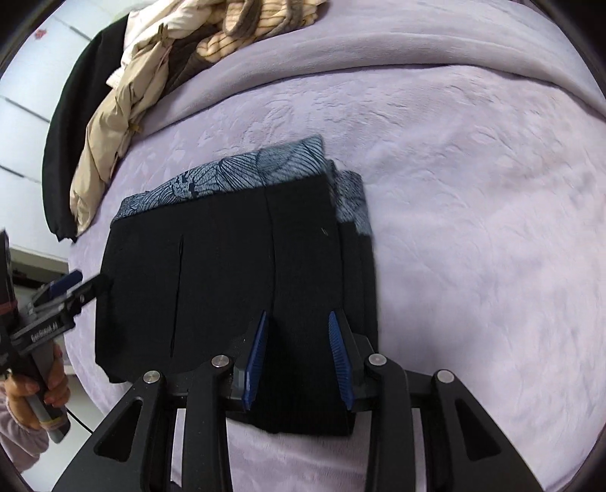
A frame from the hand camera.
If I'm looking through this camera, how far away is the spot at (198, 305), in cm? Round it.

About 15 centimetres.

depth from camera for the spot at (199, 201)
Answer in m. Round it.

About 0.17 metres.

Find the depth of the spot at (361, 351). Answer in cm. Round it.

About 8 centimetres.

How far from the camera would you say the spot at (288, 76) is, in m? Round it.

About 0.23 metres.

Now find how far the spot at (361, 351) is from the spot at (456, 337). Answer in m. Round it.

About 0.10 metres.

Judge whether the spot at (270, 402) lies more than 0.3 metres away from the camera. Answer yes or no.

No.

